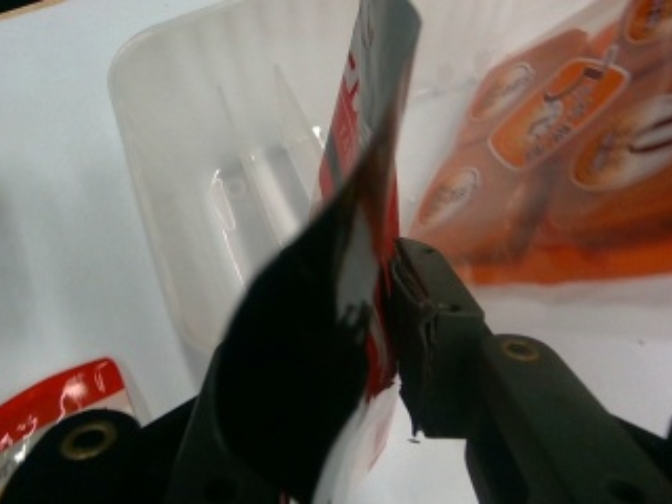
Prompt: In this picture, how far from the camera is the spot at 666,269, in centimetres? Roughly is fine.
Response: 12

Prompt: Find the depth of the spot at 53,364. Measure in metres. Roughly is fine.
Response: 0.22

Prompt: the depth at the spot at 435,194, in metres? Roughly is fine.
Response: 0.22

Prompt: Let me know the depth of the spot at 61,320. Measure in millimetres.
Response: 229

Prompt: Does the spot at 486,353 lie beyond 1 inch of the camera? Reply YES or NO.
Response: YES

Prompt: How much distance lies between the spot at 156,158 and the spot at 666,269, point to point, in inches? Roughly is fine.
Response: 8

